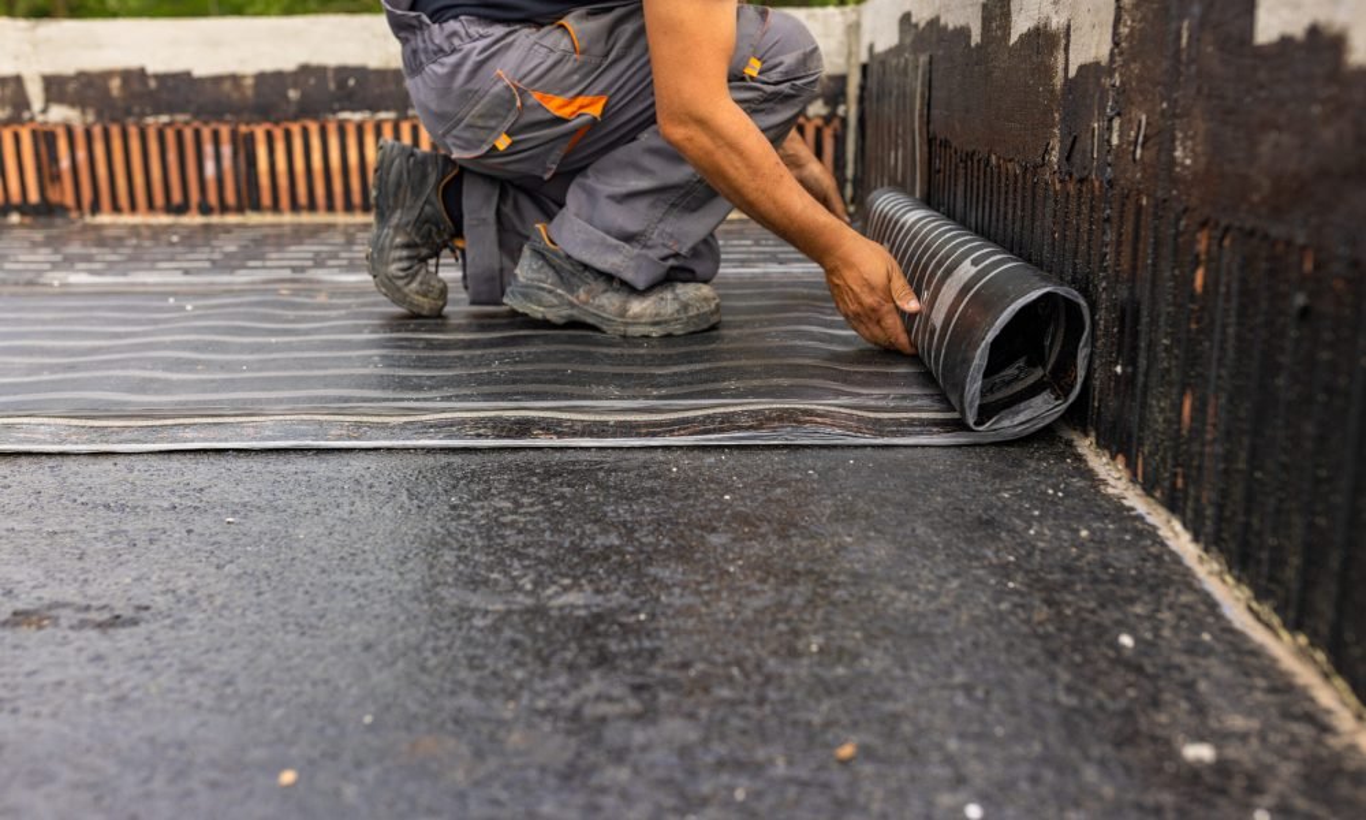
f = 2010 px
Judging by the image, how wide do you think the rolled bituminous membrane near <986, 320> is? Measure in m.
0.182m
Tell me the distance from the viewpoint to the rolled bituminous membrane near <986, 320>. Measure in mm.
2322mm
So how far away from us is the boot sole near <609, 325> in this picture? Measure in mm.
2874mm
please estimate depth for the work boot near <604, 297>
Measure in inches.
113.8in
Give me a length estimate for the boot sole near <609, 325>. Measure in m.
0.307m
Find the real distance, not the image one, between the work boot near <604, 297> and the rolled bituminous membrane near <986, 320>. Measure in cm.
73.6cm
